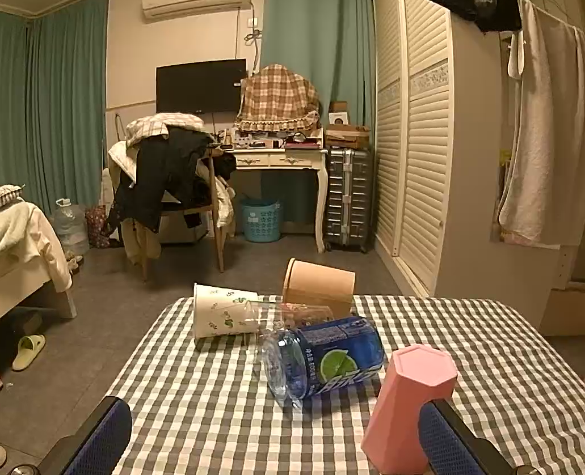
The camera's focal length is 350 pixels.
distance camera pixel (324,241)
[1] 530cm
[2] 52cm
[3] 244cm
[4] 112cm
[3] 244cm

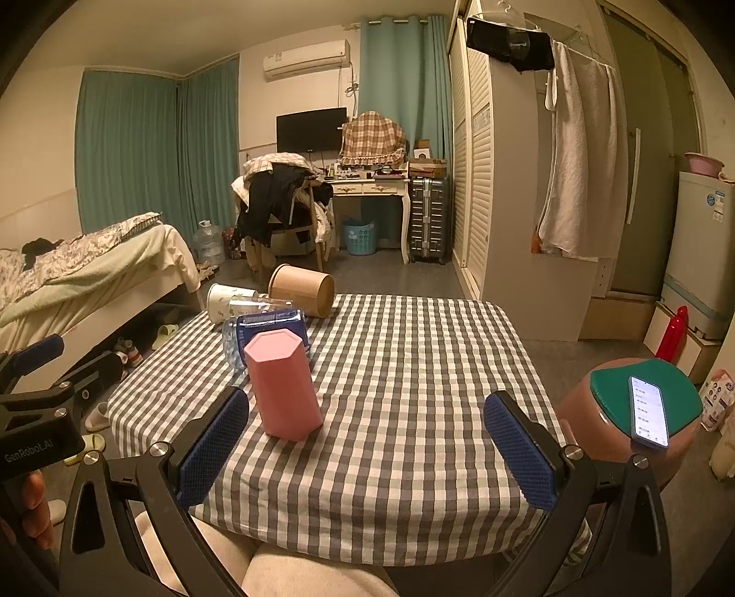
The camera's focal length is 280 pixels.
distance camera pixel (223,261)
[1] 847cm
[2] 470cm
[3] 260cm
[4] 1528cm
[3] 260cm

